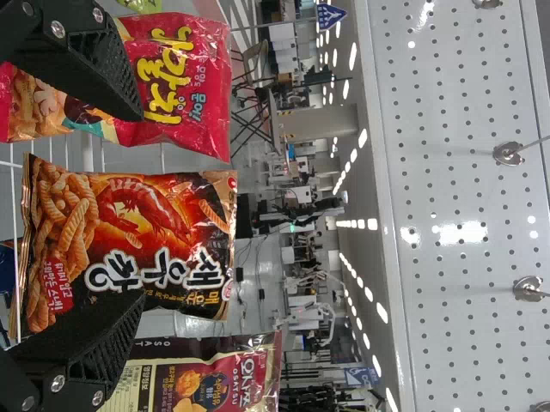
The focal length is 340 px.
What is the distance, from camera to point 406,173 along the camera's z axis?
1.223 ft

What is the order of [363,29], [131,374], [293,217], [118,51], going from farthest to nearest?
[293,217], [363,29], [131,374], [118,51]

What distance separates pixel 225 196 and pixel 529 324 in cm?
35.2

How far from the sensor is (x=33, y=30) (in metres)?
0.088

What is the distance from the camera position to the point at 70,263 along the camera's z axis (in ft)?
1.007

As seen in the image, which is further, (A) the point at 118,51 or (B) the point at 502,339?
(B) the point at 502,339

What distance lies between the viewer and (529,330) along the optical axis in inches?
13.93

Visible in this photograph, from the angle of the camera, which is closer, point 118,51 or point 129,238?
point 118,51

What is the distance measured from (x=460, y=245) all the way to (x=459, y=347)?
4.25 inches

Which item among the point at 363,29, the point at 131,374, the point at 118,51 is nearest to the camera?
the point at 118,51

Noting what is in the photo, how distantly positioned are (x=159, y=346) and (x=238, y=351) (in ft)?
0.264

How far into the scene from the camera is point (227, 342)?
0.357 meters

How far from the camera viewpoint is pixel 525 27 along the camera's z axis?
1.223 feet

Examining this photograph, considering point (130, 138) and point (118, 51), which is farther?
point (130, 138)

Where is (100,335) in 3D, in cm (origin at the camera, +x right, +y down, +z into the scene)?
(-6.8, 5.0, 12.9)

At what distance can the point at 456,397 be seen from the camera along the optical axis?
35.6 cm

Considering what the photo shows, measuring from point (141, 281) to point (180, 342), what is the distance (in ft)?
0.276

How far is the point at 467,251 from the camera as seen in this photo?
36.1cm

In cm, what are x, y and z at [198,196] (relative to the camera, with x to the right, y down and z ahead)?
(-8.5, -0.8, 35.6)

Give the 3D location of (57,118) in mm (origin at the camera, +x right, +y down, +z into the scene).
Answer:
(-207, -80, 313)

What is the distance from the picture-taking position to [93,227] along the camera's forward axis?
1.036 ft

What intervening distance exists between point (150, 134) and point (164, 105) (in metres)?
0.034

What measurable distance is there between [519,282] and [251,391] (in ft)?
1.008
